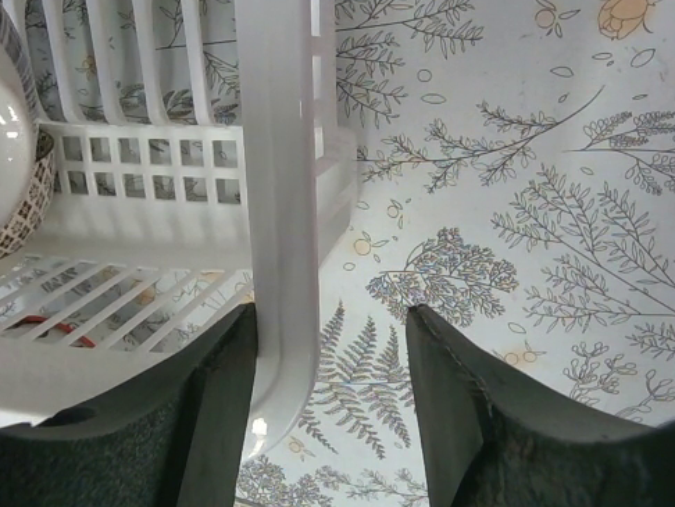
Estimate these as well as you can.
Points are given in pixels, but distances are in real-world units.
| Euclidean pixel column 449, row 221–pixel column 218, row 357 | 18 cm. |
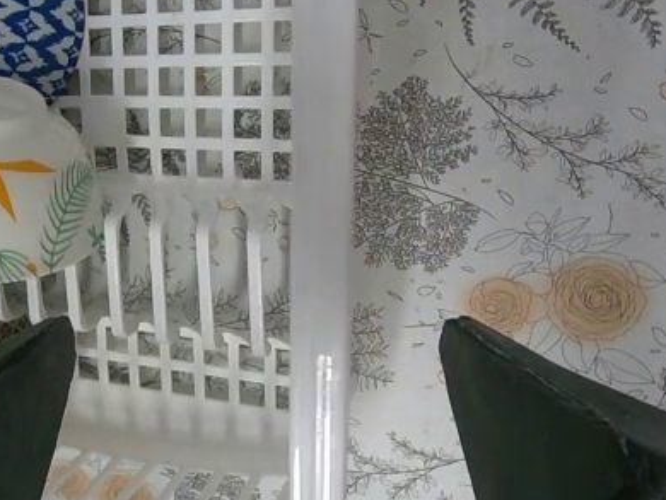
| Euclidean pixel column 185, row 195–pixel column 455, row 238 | 13 cm. |
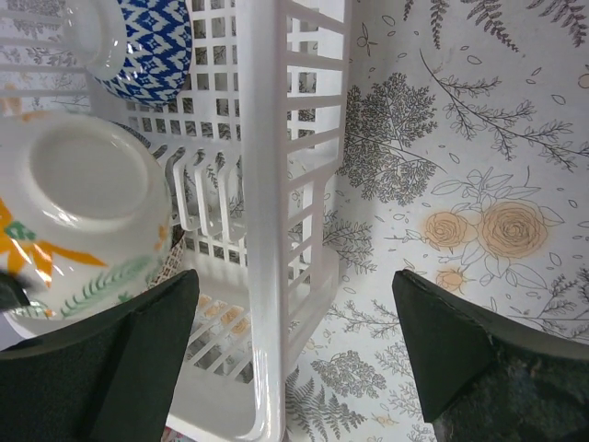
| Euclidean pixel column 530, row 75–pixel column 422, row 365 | 18 cm. |
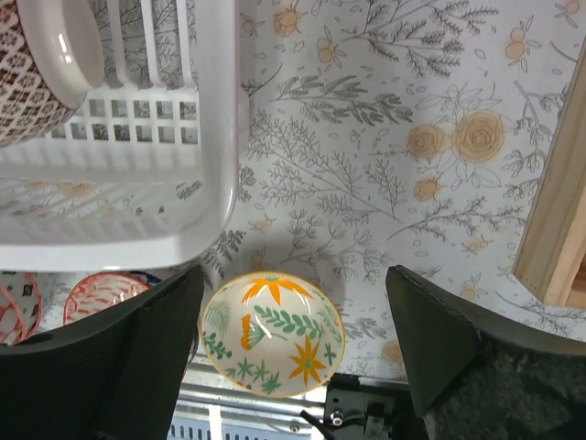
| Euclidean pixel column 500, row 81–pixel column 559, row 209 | 11 cm. |
